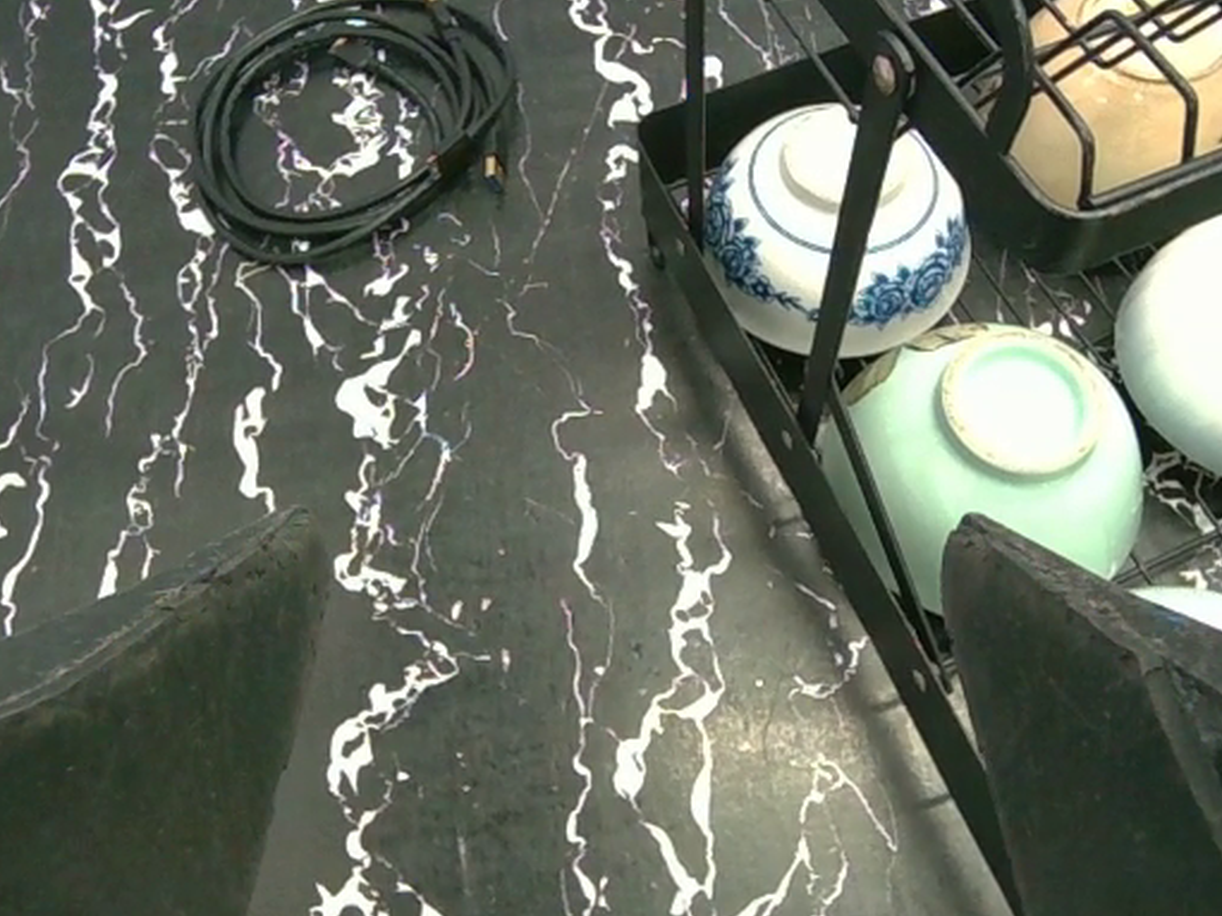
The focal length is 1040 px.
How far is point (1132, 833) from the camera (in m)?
0.09
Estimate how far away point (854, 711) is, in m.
0.39
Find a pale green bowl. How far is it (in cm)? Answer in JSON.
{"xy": [986, 412], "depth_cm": 34.6}
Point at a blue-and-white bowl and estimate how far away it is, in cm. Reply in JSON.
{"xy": [776, 185], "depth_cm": 40.7}
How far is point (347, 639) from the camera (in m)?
0.41
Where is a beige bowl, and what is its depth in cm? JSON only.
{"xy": [1120, 94], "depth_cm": 40.6}
